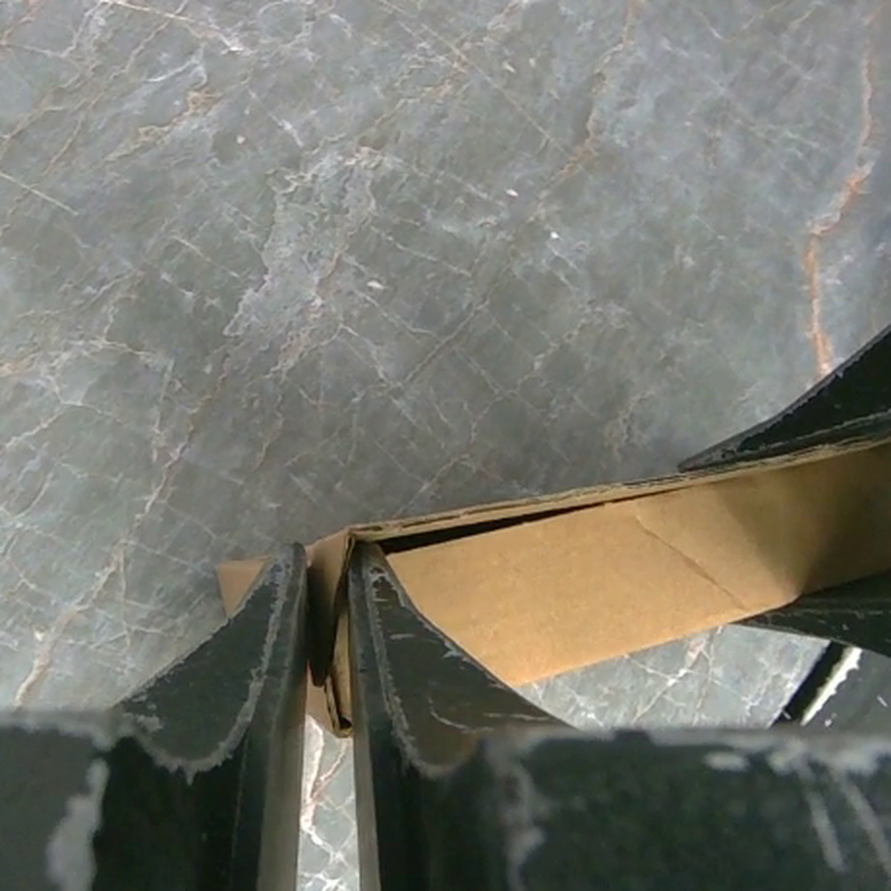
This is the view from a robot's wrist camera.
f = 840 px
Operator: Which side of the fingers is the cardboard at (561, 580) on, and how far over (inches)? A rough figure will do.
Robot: Right by 2 inches
